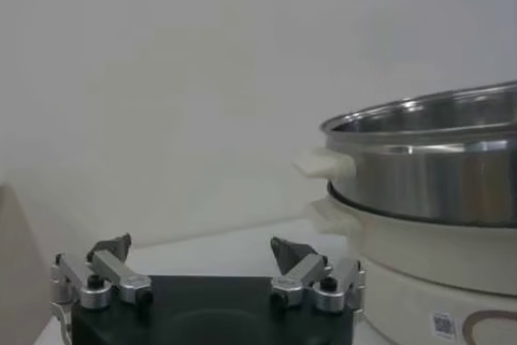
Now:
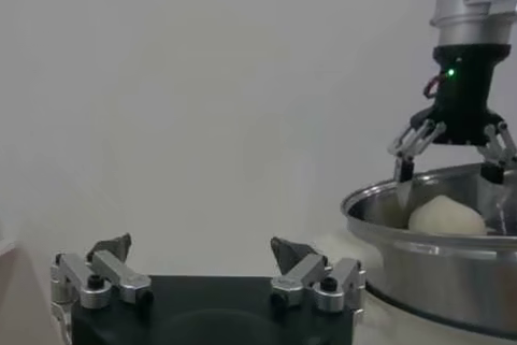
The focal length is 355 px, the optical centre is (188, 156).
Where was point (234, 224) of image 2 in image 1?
[219, 160]
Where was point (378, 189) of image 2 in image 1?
[360, 115]
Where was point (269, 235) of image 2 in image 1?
[253, 172]
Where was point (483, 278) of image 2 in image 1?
[448, 172]
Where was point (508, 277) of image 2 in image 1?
[472, 168]
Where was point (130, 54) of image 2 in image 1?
out of view
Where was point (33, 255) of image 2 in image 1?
[20, 192]
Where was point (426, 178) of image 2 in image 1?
[407, 106]
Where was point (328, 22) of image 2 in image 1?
out of view
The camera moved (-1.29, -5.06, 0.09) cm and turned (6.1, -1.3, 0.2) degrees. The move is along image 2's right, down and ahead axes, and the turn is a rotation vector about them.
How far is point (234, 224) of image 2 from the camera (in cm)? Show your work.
In image 1: (219, 160)
Lens distortion: small
Without the rotation = (219, 160) rotated by (-6.1, 1.3, -0.2) degrees = (227, 198)
Parallax in y = 198 − 224 = -26 px
Pixels from centre = 198 − 156 = 42 px
Depth = (focal length × move down − pixels from centre × move ahead) ÷ parallax = (355 × (-5.06) − 42 × 0.09) ÷ (-26) = (-1796.3 − 3.78) ÷ (-26) = -1800.08 ÷ (-26) = 69.2 cm
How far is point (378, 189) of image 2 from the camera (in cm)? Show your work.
In image 1: (360, 115)
Lens distortion: small
Without the rotation = (360, 115) rotated by (-6.1, 1.3, -0.2) degrees = (369, 152)
Parallax in y = 152 − 189 = -37 px
Pixels from centre = 152 − 156 = -4 px
Depth = (focal length × move down − pixels from centre × move ahead) ÷ parallax = (355 × (-5.06) − (-4) × 0.09) ÷ (-37) = (-1796.3 − (-0.36)) ÷ (-37) = -1795.94 ÷ (-37) = 48.5 cm
